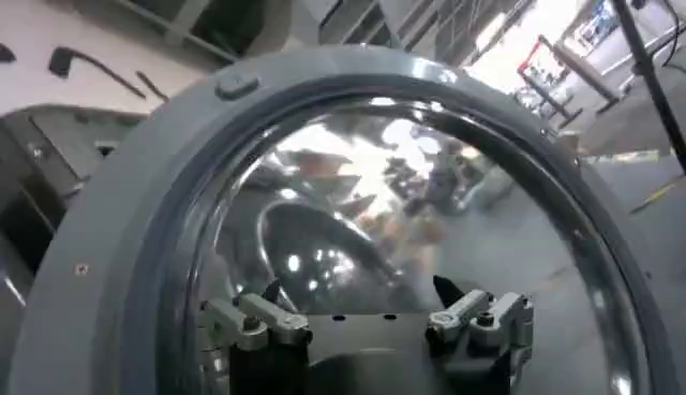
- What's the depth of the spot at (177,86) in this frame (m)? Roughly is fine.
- 3.12 meters
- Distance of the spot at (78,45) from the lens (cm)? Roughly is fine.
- 233 centimeters
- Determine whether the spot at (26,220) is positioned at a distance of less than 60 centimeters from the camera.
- yes
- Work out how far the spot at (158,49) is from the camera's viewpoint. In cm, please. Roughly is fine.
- 343 centimeters
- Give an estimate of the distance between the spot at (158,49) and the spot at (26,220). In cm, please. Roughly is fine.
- 369 centimeters
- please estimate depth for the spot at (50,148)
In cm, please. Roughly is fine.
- 40 centimeters
